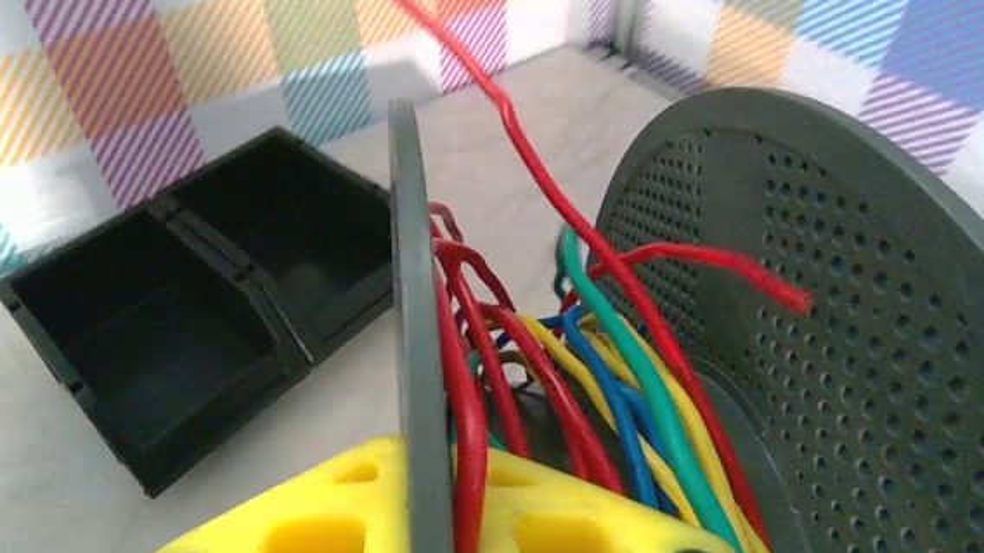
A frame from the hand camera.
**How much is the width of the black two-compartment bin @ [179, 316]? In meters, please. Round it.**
Around 0.24 m.

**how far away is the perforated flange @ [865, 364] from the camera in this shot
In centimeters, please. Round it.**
Around 10 cm.

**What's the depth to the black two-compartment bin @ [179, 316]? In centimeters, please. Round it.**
Around 52 cm.

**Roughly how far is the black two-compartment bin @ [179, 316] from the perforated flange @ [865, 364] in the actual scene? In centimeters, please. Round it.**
Around 50 cm.

